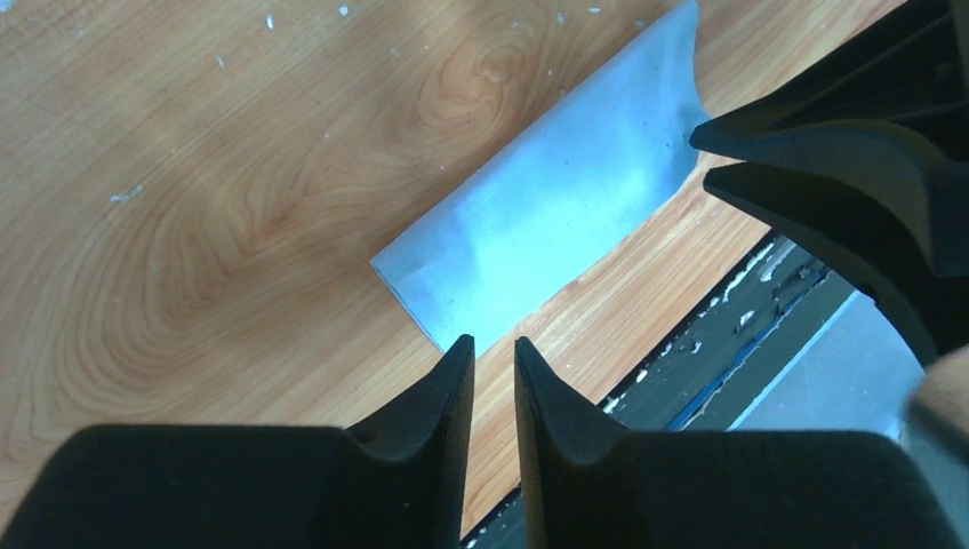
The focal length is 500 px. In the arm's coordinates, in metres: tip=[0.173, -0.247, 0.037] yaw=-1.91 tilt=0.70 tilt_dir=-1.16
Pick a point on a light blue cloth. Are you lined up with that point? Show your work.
Light blue cloth: at (576, 182)
Spot straight below the gripper: (448, 303)
Gap right in the image: about 0.052 m
Gap up in the image: about 0.038 m
Image right, in the arm's axes = (cos(yaw), sin(yaw)) = (cos(-1.91), sin(-1.91)) = (-0.333, -0.943)
Image up, in the arm's axes = (-sin(yaw), cos(yaw)) = (0.943, -0.333)
Move = gap right * image right + gap up * image up = 0.052 * (-0.333, -0.943) + 0.038 * (0.943, -0.333) = (0.019, -0.062) m
Goal = tip + move = (0.173, -0.247) + (0.019, -0.062) = (0.192, -0.309) m
Length of the move = sqrt(0.019^2 + (-0.062)^2) = 0.065 m
Lined up (within 0.02 m)? 0.065 >= 0.02, so no
